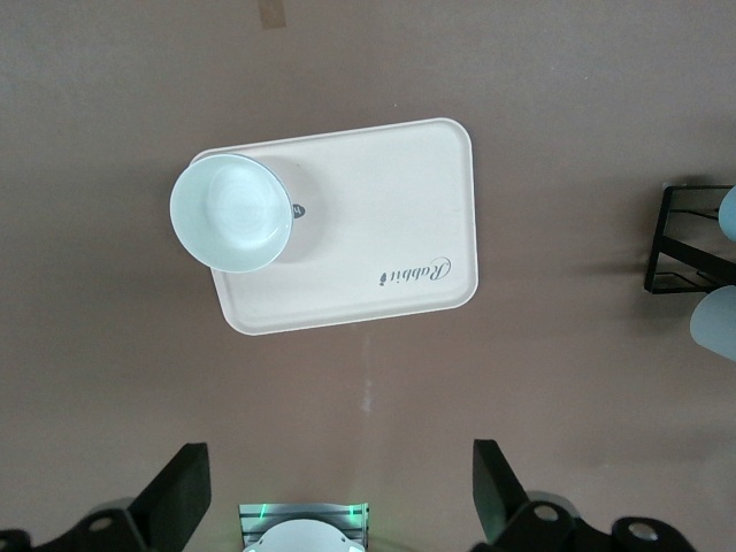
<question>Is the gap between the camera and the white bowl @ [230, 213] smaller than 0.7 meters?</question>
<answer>Yes</answer>
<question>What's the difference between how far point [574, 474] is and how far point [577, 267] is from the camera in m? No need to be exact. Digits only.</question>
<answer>0.12</answer>
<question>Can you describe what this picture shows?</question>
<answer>Seen from above, a pale blue bowl sits on one end of a white tray with writing on it, with a black rack holding pale blue items at the right and black gripper parts along the bottom edge.</answer>
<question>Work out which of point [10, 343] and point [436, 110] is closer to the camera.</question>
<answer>point [436, 110]</answer>
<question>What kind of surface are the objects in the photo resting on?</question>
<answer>A plain brownish-grey surface</answer>
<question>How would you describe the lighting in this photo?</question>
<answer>The lighting is soft and somewhat dim, with gentle shadows around the objects.</answer>
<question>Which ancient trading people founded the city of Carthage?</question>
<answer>Carthage was founded by the Phoenicians.</answer>
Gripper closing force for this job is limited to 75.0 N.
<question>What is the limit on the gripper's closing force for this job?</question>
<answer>75.0 N</answer>
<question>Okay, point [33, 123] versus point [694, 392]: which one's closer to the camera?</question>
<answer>point [33, 123]</answer>
